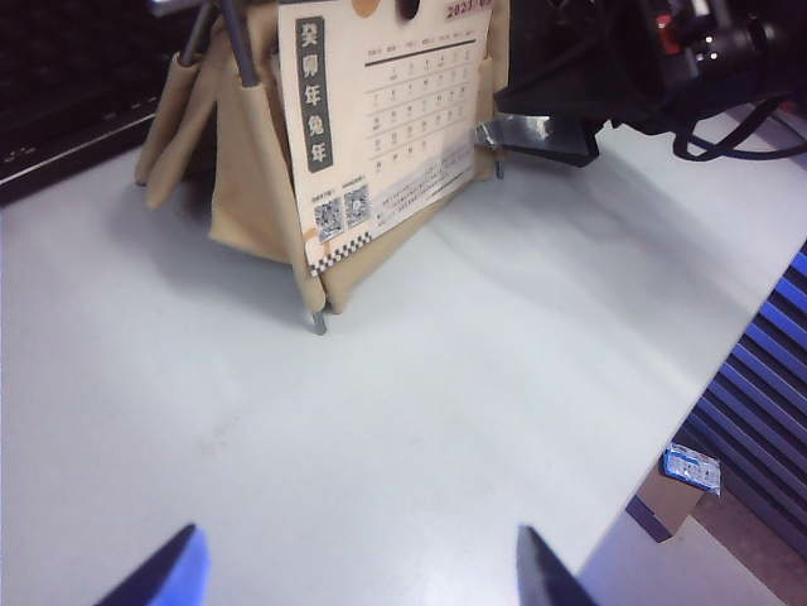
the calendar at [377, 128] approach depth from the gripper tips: 20.6 cm.
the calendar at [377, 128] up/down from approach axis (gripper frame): 2.2 cm up.
